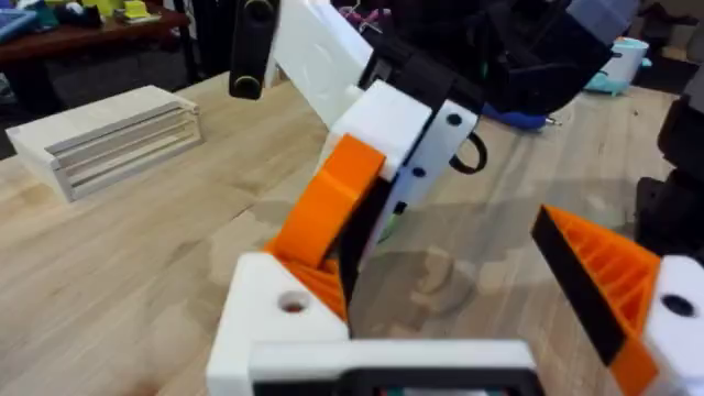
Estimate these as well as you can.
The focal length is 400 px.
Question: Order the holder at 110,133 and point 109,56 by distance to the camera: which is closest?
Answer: the holder at 110,133

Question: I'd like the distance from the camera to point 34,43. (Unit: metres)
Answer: 1.154 metres

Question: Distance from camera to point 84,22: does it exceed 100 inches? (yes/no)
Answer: no

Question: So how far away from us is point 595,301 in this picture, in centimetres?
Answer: 12.5 centimetres

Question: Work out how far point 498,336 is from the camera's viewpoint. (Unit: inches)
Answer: 13.0 inches

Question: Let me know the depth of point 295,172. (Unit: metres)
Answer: 0.507 metres

